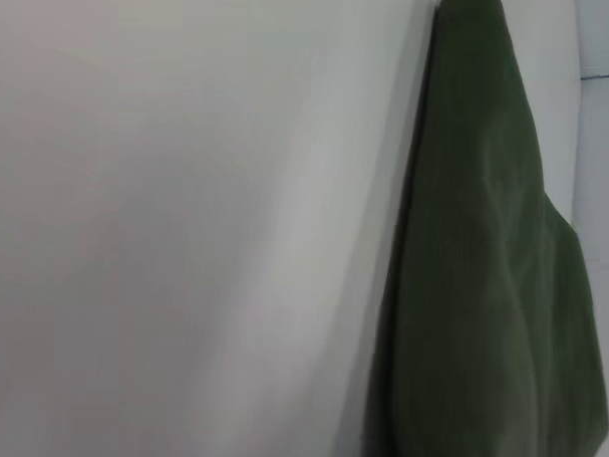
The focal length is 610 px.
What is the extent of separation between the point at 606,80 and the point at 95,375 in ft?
3.756

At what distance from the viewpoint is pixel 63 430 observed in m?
0.094

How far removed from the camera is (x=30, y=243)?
88 mm

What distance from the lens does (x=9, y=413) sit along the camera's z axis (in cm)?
8.5

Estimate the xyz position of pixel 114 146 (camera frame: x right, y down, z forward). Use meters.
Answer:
(-0.032, -0.014, 0.103)

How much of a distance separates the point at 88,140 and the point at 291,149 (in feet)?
0.221

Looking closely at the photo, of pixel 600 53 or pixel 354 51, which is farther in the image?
pixel 600 53

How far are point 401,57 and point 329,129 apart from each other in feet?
0.244

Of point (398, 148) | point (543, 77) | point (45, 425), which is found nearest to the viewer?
point (45, 425)

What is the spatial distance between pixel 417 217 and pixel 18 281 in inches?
6.50

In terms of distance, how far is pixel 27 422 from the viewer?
0.289 feet

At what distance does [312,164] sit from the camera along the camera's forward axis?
168mm

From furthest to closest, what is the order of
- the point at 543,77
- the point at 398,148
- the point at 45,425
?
the point at 543,77, the point at 398,148, the point at 45,425

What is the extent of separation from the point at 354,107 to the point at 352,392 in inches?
3.52

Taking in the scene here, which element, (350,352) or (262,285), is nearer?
(262,285)

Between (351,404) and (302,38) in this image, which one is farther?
(351,404)

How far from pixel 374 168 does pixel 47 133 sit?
134 mm

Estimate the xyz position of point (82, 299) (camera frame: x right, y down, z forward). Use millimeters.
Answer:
(-35, 11, 97)

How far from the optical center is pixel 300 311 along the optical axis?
0.161m

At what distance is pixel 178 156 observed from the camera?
117 millimetres

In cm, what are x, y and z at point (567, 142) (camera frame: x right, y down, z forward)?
(37.3, -12.3, 87.5)

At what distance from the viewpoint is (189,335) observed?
0.120 m

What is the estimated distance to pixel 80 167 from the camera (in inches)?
3.80
